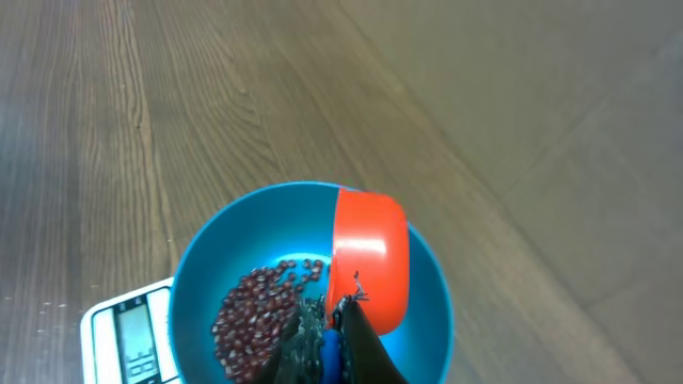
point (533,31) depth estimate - 36.2 cm
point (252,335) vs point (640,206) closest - Point (252,335)
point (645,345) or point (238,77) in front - Point (645,345)
